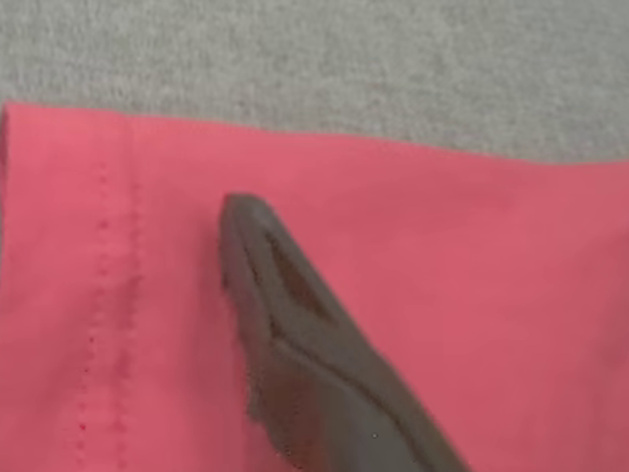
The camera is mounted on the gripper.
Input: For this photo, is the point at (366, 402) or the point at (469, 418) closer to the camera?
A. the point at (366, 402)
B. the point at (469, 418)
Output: A
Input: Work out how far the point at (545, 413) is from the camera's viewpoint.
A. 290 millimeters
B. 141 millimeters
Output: B
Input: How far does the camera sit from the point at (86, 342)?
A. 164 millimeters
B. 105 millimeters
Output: B
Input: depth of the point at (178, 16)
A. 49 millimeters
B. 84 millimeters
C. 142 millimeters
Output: C
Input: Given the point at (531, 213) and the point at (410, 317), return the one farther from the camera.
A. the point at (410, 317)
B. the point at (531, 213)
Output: B
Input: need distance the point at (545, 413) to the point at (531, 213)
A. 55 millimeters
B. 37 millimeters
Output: B
